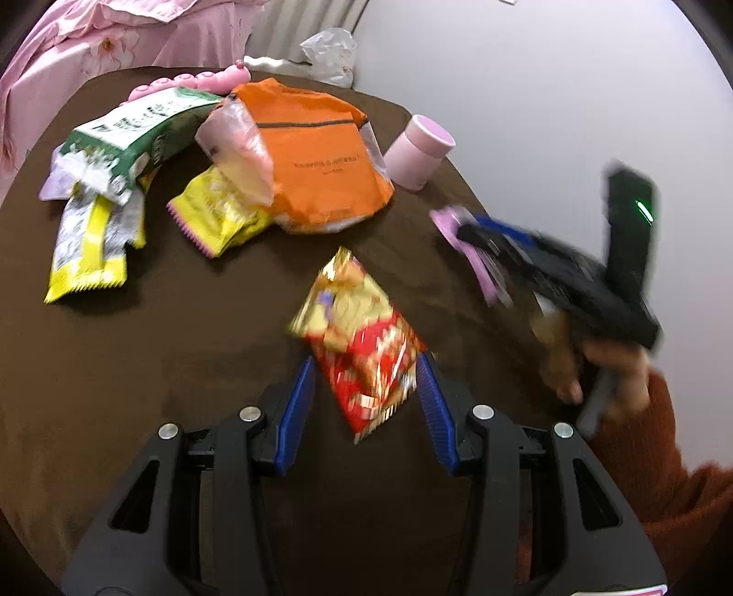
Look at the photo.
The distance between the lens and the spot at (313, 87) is 0.31 m.
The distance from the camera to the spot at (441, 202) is 0.29 m.
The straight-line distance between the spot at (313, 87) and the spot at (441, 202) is 0.24 m.
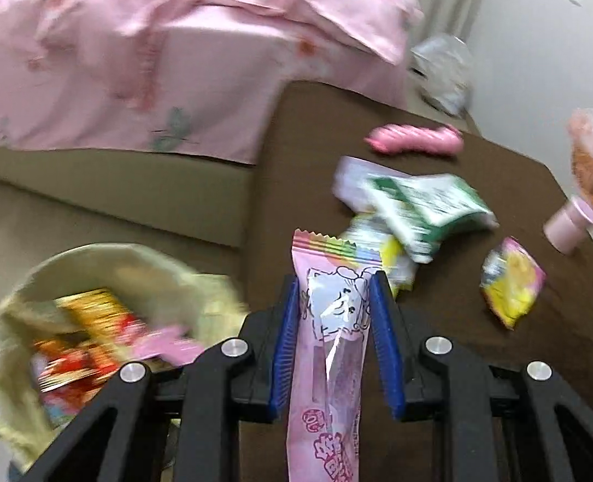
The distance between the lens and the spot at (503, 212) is 0.37 m.
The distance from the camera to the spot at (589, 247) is 0.38 m.
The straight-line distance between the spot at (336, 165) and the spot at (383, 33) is 0.22 m.
